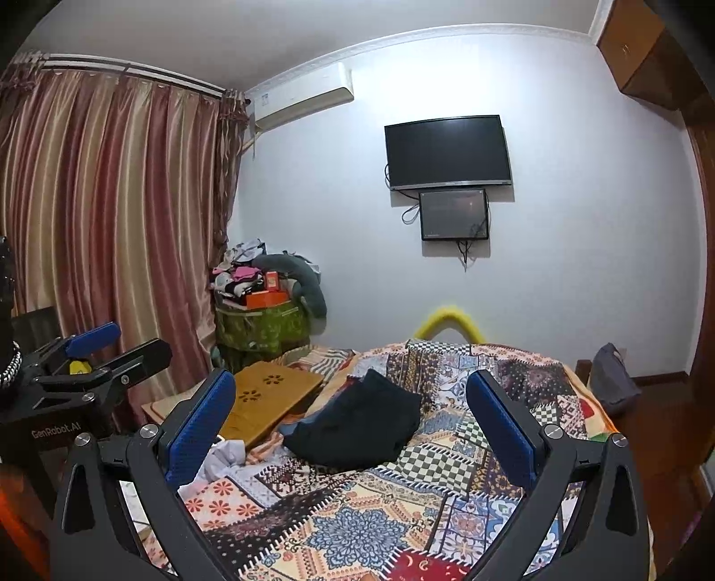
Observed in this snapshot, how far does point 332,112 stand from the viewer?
1.674 m

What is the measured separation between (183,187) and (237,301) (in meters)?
0.935

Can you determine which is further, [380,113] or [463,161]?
[380,113]

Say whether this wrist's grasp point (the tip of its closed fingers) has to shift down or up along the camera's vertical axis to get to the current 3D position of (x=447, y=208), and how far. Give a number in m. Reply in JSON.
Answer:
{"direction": "up", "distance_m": 0.534}

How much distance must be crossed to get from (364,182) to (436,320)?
99.0 centimetres

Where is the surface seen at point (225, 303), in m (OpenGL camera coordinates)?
(-0.832, -0.048, -1.734)

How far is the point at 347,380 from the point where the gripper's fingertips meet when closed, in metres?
0.773

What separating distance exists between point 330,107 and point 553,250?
5.851 ft

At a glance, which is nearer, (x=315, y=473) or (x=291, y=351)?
(x=315, y=473)

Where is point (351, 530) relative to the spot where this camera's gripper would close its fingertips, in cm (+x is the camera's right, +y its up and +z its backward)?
(0.2, -27.1, -13.6)

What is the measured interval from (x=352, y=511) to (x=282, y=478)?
0.223 m

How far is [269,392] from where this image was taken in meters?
0.878

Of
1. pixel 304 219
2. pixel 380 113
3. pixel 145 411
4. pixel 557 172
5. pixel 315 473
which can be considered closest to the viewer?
pixel 315 473

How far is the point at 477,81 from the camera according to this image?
120.9cm

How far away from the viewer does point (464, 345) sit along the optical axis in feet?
3.080

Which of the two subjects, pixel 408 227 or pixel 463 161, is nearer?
pixel 463 161

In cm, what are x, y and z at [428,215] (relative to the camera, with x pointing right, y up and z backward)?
(45.3, 46.5, -148.9)

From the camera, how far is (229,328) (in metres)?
1.791

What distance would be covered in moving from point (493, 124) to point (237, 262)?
1968mm

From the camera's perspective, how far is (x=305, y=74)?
1631 millimetres

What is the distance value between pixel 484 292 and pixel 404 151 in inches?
37.97

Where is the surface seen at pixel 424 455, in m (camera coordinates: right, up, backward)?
(0.145, -0.306, -0.455)

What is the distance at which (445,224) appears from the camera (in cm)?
145.6

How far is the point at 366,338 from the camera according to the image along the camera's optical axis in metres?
1.894

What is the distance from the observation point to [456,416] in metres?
0.595

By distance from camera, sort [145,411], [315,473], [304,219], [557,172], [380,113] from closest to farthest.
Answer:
[315,473] → [145,411] → [557,172] → [380,113] → [304,219]

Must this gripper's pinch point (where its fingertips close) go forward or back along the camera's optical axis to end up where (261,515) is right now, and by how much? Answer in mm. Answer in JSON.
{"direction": "forward", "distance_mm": 216}
